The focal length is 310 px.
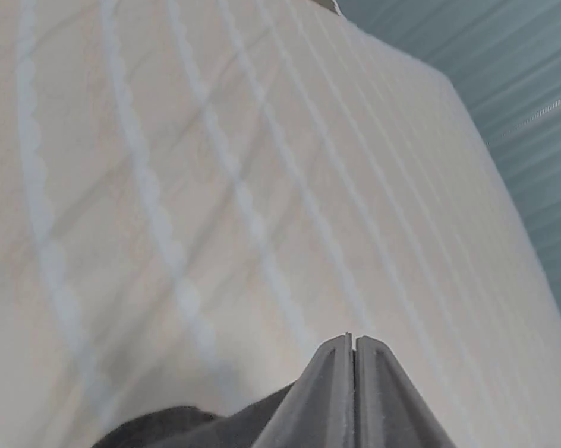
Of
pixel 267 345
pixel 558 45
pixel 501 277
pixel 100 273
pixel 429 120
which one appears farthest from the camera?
pixel 558 45

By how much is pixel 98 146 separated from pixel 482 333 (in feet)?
1.92

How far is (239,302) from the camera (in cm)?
24.4

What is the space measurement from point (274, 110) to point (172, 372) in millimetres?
278

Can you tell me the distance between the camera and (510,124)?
1122 millimetres

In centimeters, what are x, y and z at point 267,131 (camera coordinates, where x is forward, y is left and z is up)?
(32.6, 1.7, 9.8)

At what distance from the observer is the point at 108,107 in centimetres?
23.2

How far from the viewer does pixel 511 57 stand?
1.03 m

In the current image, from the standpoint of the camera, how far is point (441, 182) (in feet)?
1.85

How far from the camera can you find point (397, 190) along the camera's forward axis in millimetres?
441

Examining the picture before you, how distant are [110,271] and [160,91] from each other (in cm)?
16.3

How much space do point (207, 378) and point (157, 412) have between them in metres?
0.04

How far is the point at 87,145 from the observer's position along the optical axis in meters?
0.21

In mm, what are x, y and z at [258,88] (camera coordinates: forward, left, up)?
(343, 30, 155)

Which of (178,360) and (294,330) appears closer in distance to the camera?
(178,360)

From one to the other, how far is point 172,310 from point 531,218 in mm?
1558

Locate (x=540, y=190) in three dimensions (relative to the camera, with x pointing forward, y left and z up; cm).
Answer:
(109.1, -118.4, 13.1)

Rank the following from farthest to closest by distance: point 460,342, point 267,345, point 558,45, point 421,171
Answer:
point 558,45
point 421,171
point 460,342
point 267,345

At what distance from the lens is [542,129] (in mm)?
1019

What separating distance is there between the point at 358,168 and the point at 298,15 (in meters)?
0.31

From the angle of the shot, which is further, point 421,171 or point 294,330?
point 421,171

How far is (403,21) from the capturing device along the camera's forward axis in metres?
1.37

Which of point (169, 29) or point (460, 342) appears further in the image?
point (460, 342)
